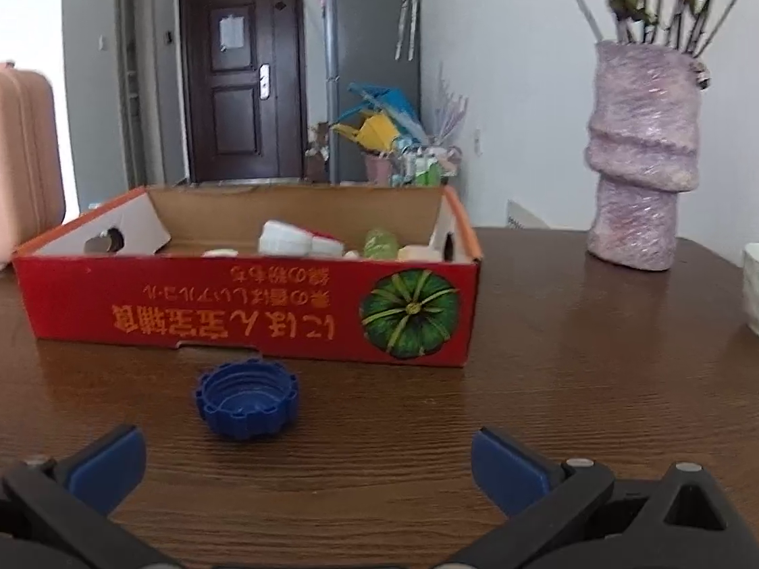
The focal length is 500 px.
Q: After exchanging the positions of the blue cap at (239, 395) and the purple vase, would the camera see the purple vase as the nearer of the two?
1. yes
2. no
A: 1
Q: If the blue cap at (239, 395) and the purple vase traded places in a tray, with the blue cap at (239, 395) moving to where the purple vase is, which way in the image would the blue cap at (239, 395) move, left or right?
1. right
2. left
A: 1
Q: Does the left side of the frame lie nearer to the blue cap at (239, 395) than the right side does?
1. no
2. yes
A: 2
Q: After setting the jaws for the blue cap at (239, 395) and then reaching for the purple vase, is the jaw gap too narrow or too wide?
1. too wide
2. too narrow
A: 2
Q: Would you advise leaving a bigger empty area for the purple vase than for the blue cap at (239, 395) on a desk?
1. no
2. yes
A: 2
Q: Does a rightward nudge carry the purple vase away from the centre or toward the centre of the image?
1. toward the centre
2. away from the centre
A: 2
